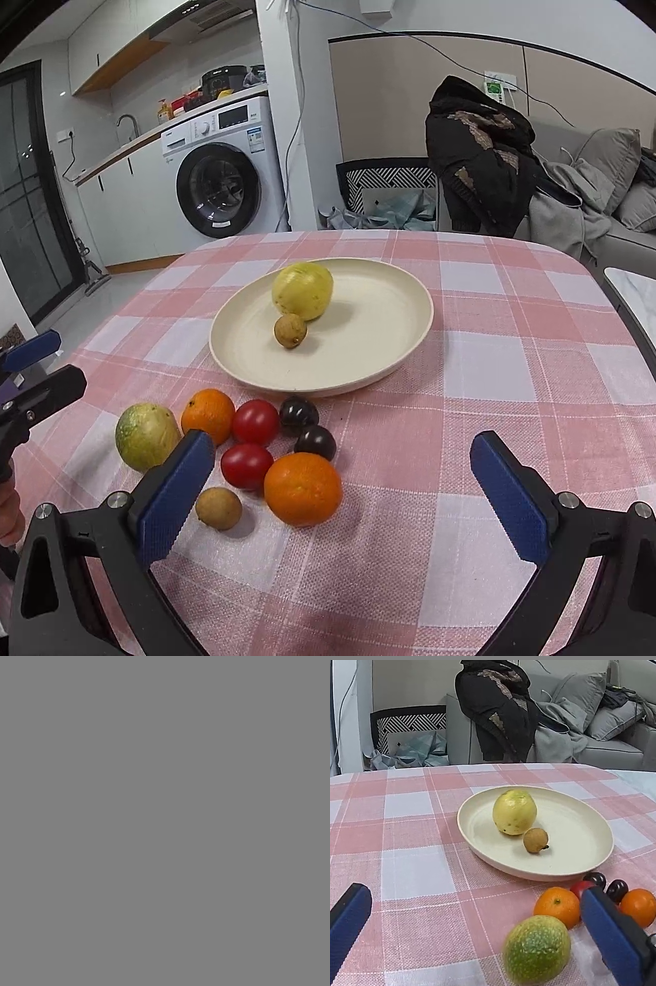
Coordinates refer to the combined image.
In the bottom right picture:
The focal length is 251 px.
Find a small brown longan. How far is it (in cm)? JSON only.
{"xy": [535, 840], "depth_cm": 27.6}
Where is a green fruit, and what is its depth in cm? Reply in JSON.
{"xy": [536, 950], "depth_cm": 14.0}
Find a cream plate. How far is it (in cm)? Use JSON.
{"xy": [579, 843], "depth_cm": 30.2}
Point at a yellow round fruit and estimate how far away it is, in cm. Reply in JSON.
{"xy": [514, 811], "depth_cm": 29.3}
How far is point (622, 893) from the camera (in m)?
0.209
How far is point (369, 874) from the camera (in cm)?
24.6
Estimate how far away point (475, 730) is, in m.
1.023
